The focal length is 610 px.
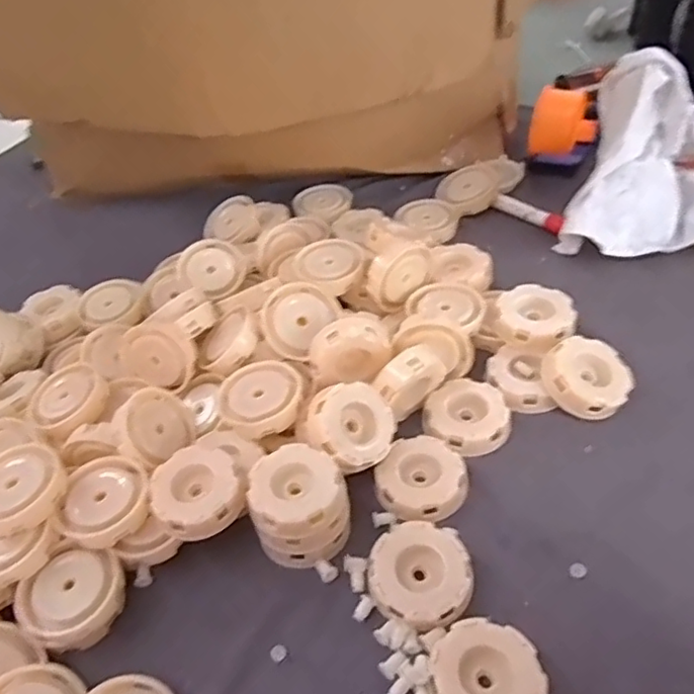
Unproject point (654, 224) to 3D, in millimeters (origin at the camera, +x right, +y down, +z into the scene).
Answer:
(303, -121, 635)

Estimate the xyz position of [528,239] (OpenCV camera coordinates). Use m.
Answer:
(0.192, -0.114, 0.671)

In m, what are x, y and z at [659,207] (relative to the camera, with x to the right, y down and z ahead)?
(0.306, -0.136, 0.631)

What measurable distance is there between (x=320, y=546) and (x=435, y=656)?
10.4 centimetres

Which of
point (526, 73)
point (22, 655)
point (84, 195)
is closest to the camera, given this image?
point (22, 655)

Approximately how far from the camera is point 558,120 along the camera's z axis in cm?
72.0

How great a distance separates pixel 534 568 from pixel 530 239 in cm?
37.6

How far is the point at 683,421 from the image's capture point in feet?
1.615

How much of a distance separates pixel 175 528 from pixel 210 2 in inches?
19.60

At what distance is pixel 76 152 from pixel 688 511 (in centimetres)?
73.0

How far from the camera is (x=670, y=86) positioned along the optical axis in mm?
570

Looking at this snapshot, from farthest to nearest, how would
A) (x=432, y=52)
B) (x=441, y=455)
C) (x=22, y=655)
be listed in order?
(x=432, y=52) → (x=441, y=455) → (x=22, y=655)

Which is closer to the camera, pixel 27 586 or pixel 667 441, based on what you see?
pixel 27 586

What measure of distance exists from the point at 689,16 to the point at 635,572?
26.81 inches

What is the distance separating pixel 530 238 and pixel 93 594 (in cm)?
54.1

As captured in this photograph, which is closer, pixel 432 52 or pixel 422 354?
pixel 422 354

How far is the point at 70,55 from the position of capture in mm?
617

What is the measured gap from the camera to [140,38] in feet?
1.962

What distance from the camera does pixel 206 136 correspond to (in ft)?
2.247

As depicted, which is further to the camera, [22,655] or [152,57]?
[152,57]

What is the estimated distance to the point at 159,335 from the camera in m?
0.502

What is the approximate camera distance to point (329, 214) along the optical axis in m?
0.721

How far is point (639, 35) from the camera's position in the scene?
0.982 m
